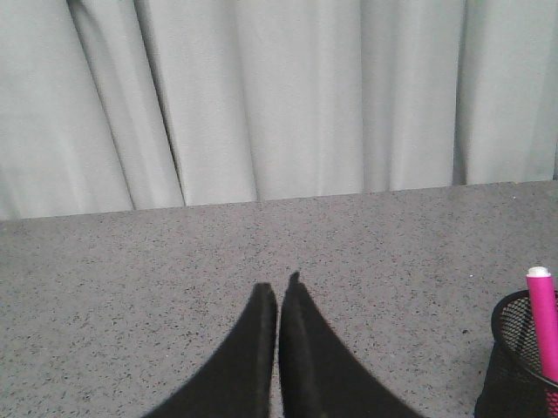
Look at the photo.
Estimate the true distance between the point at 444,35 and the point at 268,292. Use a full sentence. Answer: Taking depth into account, the point at 444,35 and the point at 268,292 are 527 mm apart.
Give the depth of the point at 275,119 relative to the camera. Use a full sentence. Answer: The estimated depth of the point at 275,119 from the camera is 595 mm.
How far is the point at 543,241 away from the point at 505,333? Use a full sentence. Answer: The distance separating the point at 543,241 and the point at 505,333 is roughly 260 mm.
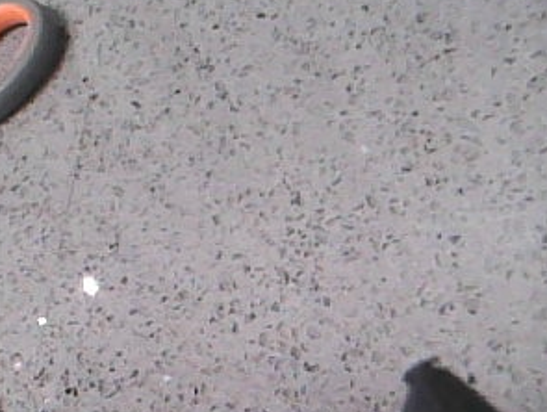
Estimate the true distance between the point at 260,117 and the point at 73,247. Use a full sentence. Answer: Taking depth into account, the point at 260,117 and the point at 73,247 are 71 mm apart.
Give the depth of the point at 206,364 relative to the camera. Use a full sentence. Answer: The estimated depth of the point at 206,364 from the camera is 247 mm.
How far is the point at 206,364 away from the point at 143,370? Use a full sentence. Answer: The distance separating the point at 206,364 and the point at 143,370 is roughly 19 mm.
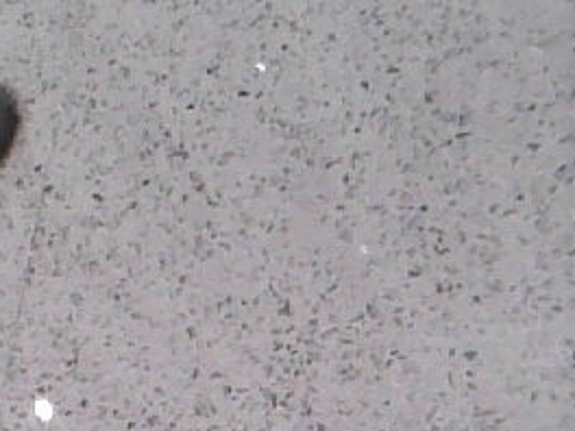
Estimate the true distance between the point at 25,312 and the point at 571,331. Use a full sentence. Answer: Taking depth into account, the point at 25,312 and the point at 571,331 are 140 mm apart.
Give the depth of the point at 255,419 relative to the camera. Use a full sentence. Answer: The estimated depth of the point at 255,419 from the camera is 247 mm.
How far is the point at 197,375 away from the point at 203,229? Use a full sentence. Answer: The distance separating the point at 197,375 and the point at 203,229 is roughly 42 mm.
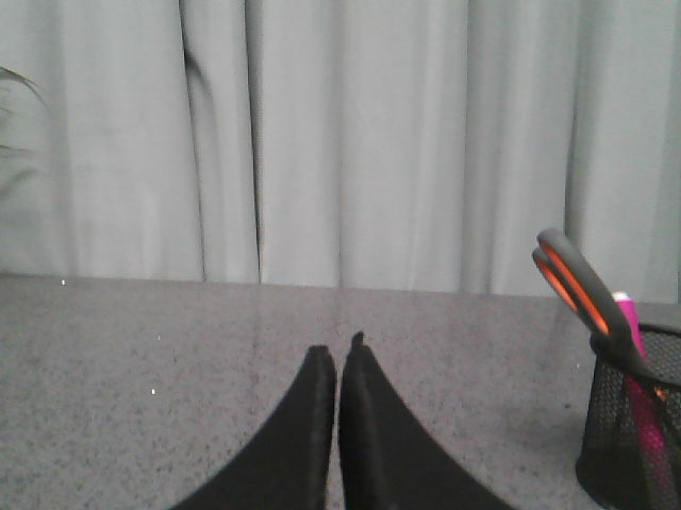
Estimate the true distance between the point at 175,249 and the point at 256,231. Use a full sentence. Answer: Taking depth into account, the point at 175,249 and the point at 256,231 are 105 mm apart.
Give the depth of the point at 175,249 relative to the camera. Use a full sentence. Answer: The estimated depth of the point at 175,249 from the camera is 666 mm.
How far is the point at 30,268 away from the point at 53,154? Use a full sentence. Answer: The distance separating the point at 30,268 and the point at 53,154 is roughly 151 mm.
